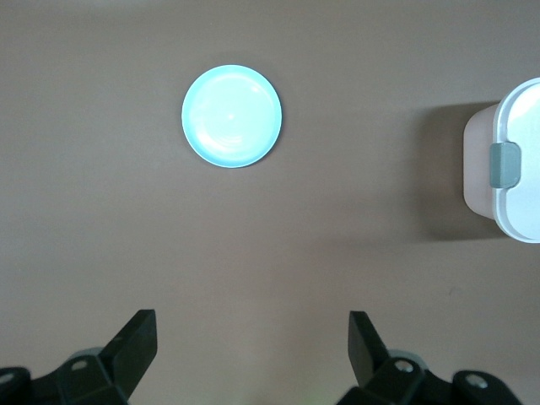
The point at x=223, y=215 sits 643 millimetres from the camera.
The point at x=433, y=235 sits 635 millimetres from the camera.
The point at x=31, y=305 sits 679 millimetres from the camera.
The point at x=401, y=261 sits 644 millimetres from the camera.
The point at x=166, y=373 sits 690 millimetres from the camera.
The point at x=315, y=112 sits 614 millimetres from the camera.
